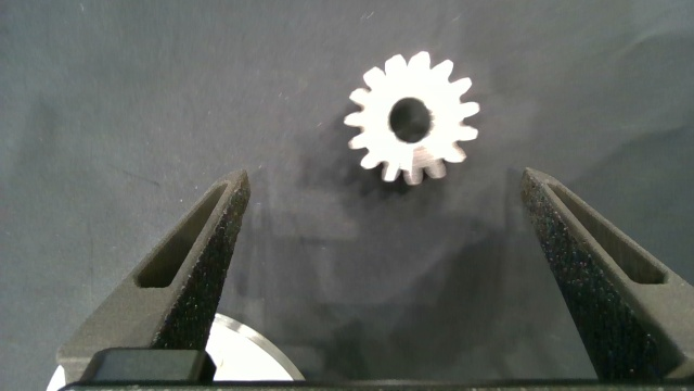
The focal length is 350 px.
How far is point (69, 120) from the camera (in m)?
0.155
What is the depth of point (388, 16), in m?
0.137
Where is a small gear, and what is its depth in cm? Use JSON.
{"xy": [413, 113], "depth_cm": 13.9}
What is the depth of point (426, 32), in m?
0.136
